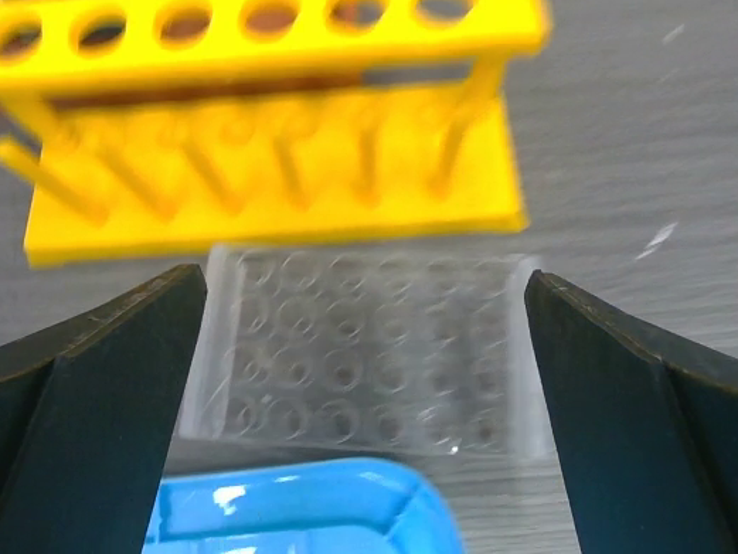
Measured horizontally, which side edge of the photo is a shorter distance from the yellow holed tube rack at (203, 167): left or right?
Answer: Left
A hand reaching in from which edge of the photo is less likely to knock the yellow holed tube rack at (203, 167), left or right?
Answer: Right
